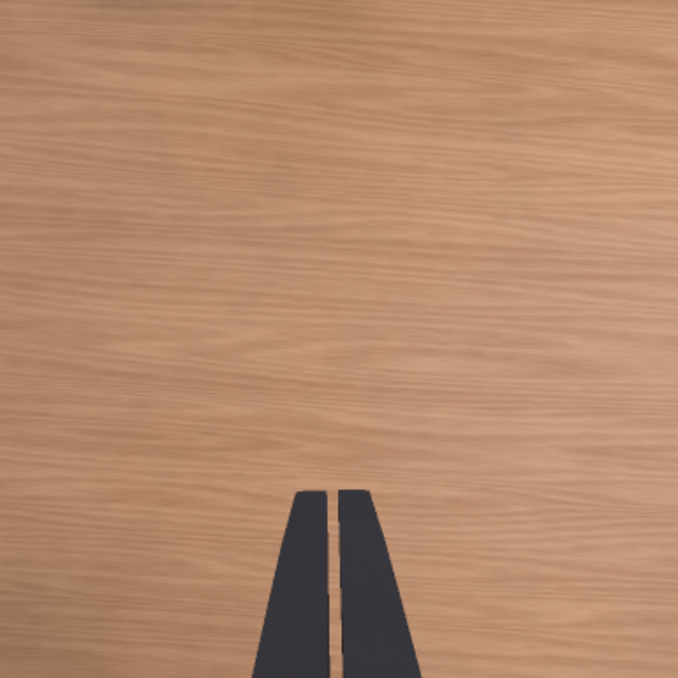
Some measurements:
Input: How far away along the pointing direction is the spot at pixel (x=173, y=518) from the gripper fingertips?
Output: 9.1cm
Input: How far away along the pointing direction is the spot at pixel (x=191, y=29) from the gripper fingertips?
Output: 22.8cm
Input: Is the spot at pixel (x=173, y=518) left or right of the robot hand?
Output: left
Input: Left of the end effector or right of it, where's the spot at pixel (x=191, y=29)?
Output: left
